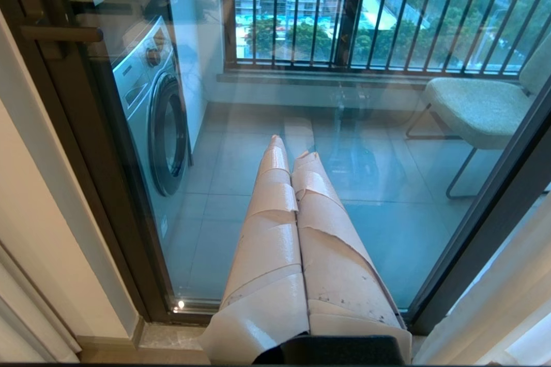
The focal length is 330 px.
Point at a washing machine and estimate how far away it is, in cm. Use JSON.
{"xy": [144, 73], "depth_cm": 59.5}
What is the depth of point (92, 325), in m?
0.978
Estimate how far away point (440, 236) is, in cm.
86.7
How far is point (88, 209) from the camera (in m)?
0.747
